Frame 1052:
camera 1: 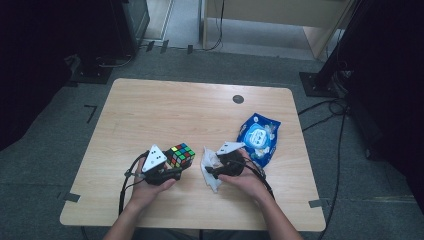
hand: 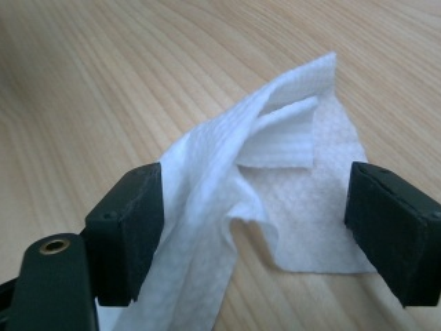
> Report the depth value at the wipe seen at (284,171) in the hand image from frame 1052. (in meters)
0.101 metres.
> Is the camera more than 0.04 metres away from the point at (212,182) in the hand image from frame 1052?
Yes.
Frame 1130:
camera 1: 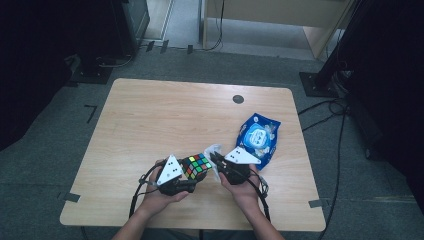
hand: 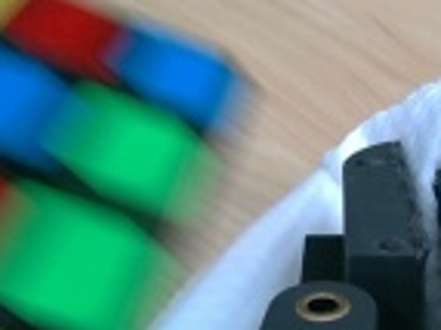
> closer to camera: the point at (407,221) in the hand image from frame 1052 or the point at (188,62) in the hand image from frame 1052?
The point at (407,221) in the hand image from frame 1052.
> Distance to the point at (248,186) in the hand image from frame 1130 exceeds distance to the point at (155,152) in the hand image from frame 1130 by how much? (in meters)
0.181 metres.
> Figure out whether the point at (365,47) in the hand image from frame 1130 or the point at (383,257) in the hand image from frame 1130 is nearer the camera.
The point at (383,257) in the hand image from frame 1130.
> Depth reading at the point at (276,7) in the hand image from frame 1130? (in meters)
0.348 metres.
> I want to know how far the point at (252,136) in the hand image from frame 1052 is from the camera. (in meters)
0.102 metres.
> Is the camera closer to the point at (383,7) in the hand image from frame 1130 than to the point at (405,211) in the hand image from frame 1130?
No.
